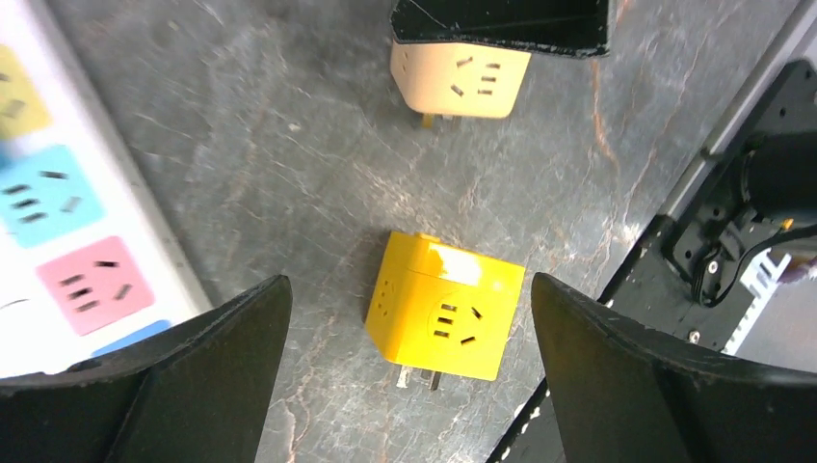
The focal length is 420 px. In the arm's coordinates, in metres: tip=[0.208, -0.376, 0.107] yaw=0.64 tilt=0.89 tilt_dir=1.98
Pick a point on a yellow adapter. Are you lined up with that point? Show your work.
Yellow adapter: pixel (446, 289)
Where the gripper would land, going straight down: (366, 262)
Offset right in the image ≈ 0.028 m
Offset up in the image ≈ -0.008 m
Image right, in the arm's axes = (cos(yaw), sin(yaw)) = (cos(0.64), sin(0.64)) = (0.802, 0.597)
Image up, in the arm's axes = (-sin(yaw), cos(yaw)) = (-0.597, 0.802)
Move = offset right * image right + offset up * image up = 0.028 * (0.802, 0.597) + (-0.008) * (-0.597, 0.802) = (0.027, 0.010) m
Goal = tip + move = (0.208, -0.376) + (0.027, 0.010) = (0.235, -0.366) m
Distance to move = sqrt(0.027^2 + 0.010^2) = 0.029 m
Lined up (within 0.02 m)? 0.029 >= 0.02, so no
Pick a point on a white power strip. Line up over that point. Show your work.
White power strip: pixel (100, 286)
Where the gripper would land, going straight down: (366, 262)
Offset right in the image ≈ -0.120 m
Offset up in the image ≈ -0.004 m
Image right, in the arm's axes = (cos(yaw), sin(yaw)) = (cos(0.64), sin(0.64)) = (0.802, 0.597)
Image up, in the arm's axes = (-sin(yaw), cos(yaw)) = (-0.597, 0.802)
Move = offset right * image right + offset up * image up = -0.120 * (0.802, 0.597) + (-0.004) * (-0.597, 0.802) = (-0.094, -0.075) m
Goal = tip + move = (0.208, -0.376) + (-0.094, -0.075) = (0.114, -0.451) m
Distance to move = sqrt((-0.094)^2 + (-0.075)^2) = 0.120 m
Already lined up (within 0.02 m)? 0.120 >= 0.02, so no
